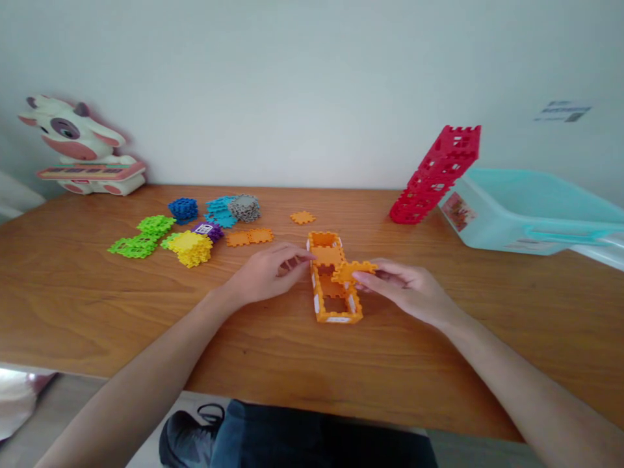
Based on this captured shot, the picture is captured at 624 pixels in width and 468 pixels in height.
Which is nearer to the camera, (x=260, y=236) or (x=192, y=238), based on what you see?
(x=192, y=238)

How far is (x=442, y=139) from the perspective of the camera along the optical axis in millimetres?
383

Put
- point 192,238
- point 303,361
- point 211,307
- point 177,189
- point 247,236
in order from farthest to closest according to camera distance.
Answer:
point 177,189
point 247,236
point 192,238
point 303,361
point 211,307

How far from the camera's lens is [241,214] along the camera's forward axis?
44.9 centimetres

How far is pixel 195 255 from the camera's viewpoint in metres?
0.339

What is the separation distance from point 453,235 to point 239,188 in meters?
0.584

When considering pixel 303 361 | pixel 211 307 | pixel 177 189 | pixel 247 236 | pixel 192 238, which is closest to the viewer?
pixel 211 307

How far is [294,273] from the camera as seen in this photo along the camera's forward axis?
29.4 centimetres

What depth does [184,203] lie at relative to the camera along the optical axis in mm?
442

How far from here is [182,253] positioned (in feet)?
1.046

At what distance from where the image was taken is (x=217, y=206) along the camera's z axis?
49.4cm

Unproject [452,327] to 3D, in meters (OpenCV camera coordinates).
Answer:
(0.153, 0.138, 0.269)

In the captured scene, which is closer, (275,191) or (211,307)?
(211,307)

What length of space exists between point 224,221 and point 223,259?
0.476 ft

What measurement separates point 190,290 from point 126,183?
0.484m

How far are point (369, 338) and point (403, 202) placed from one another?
0.373 meters

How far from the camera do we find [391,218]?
0.528 m

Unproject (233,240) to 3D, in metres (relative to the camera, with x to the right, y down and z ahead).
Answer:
(-0.172, 0.018, 0.422)

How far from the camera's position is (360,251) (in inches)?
17.09

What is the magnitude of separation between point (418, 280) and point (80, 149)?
2.760 feet

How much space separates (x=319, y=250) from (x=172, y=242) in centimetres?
27.0

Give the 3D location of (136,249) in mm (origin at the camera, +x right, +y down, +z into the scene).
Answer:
(-364, 45, 361)

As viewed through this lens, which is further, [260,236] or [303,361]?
[260,236]
